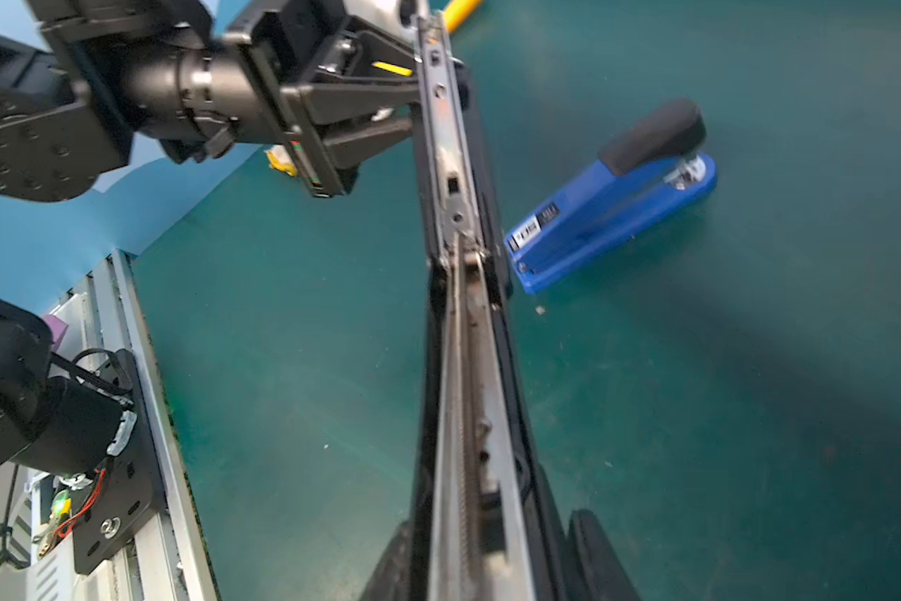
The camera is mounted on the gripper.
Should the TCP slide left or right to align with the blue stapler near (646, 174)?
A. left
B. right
B.
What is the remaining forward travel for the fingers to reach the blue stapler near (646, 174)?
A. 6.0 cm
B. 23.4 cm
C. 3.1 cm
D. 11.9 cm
B.
